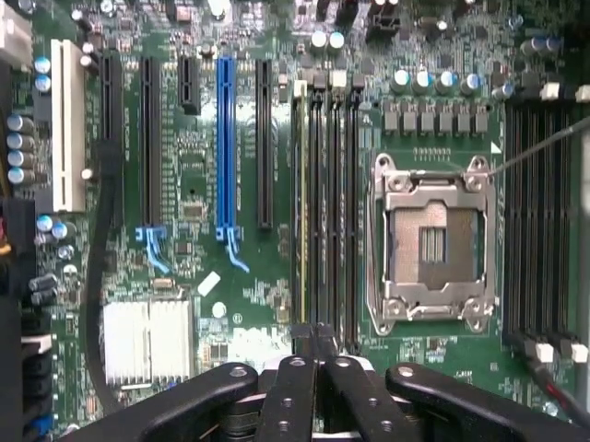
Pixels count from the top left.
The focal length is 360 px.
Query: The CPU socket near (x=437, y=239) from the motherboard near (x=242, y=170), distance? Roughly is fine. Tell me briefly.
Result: Approximately 118 mm.
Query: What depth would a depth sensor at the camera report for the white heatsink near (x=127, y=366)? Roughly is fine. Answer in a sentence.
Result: It's 193 mm away.
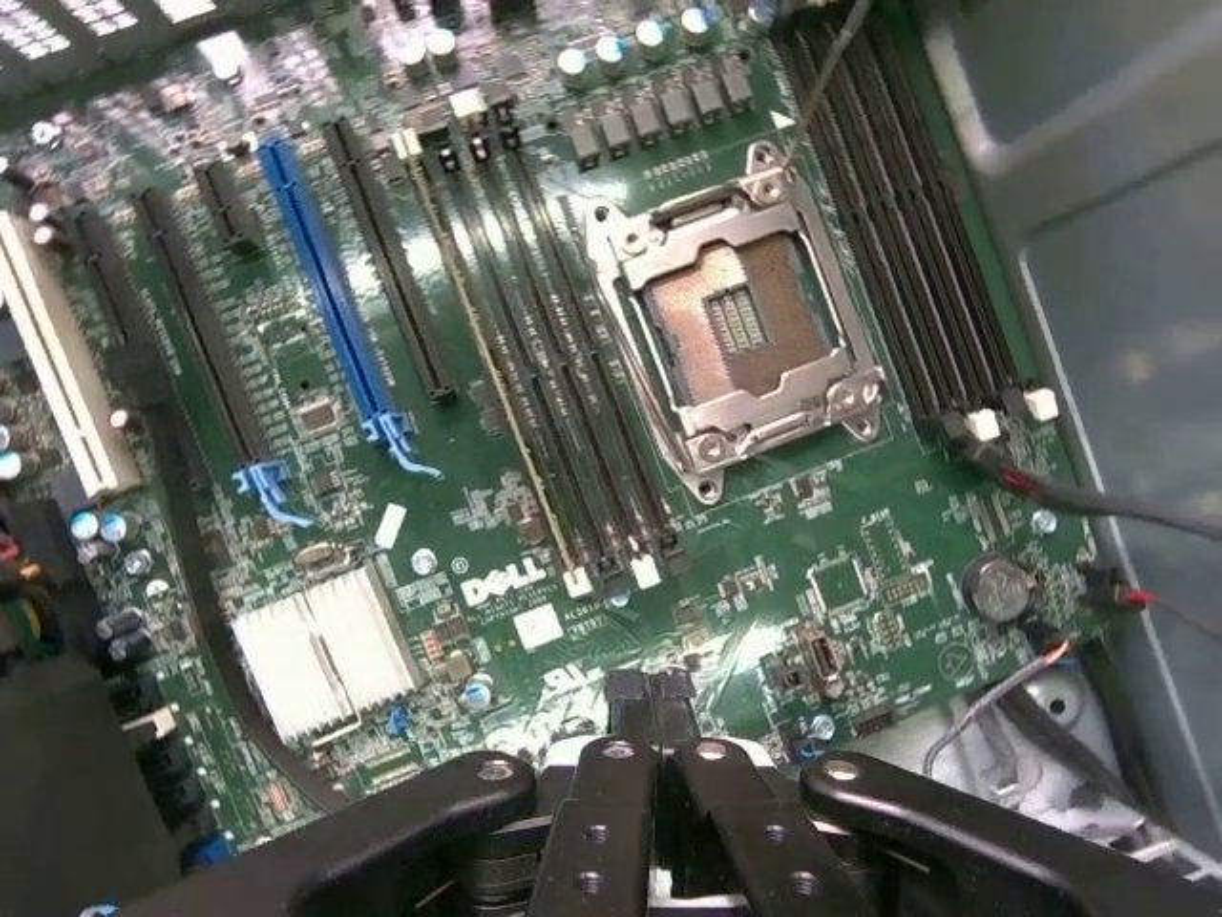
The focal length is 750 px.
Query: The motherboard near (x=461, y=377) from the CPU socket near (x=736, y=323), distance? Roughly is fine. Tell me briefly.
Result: Approximately 90 mm.
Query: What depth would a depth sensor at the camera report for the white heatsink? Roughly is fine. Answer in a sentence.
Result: It's 229 mm away.
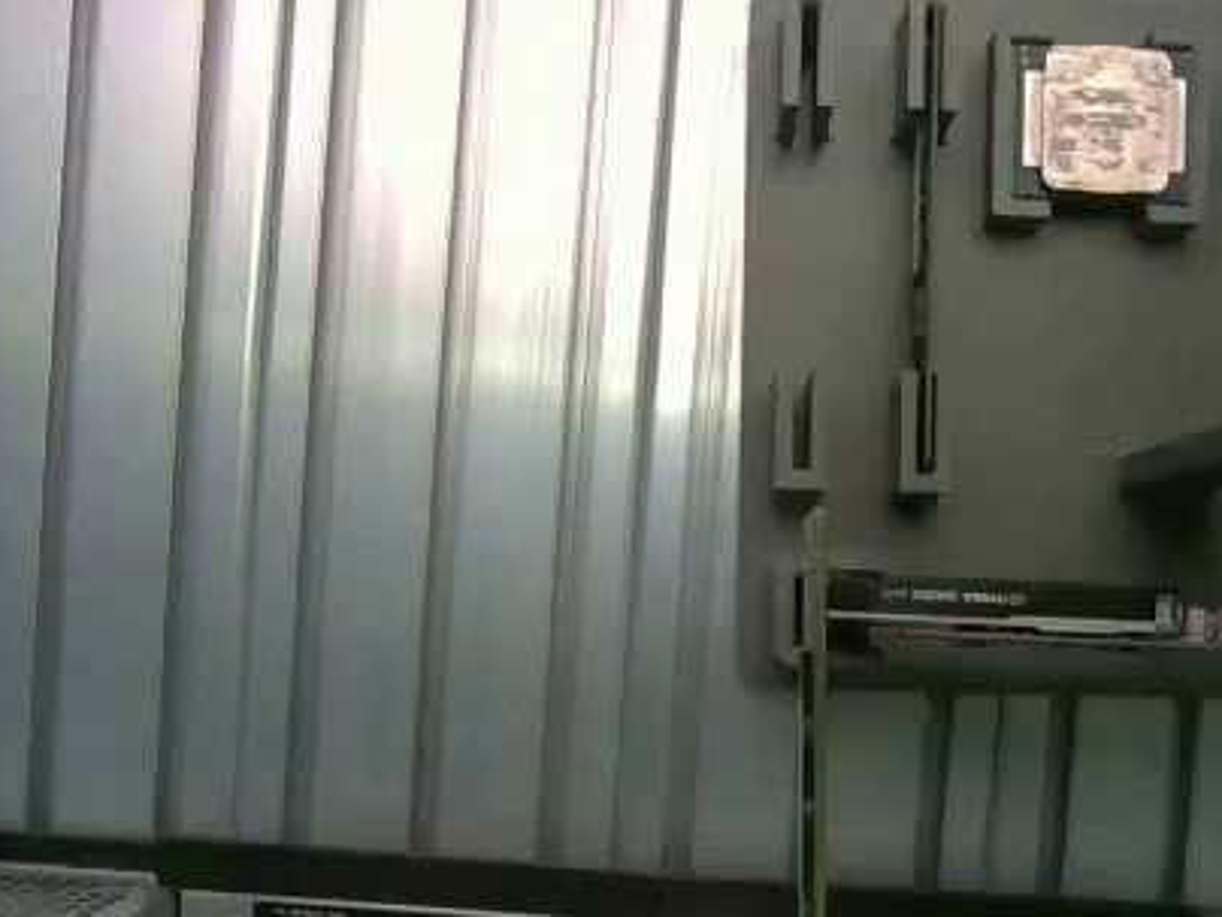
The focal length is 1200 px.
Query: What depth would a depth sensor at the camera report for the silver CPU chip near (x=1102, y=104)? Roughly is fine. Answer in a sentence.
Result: It's 347 mm away.
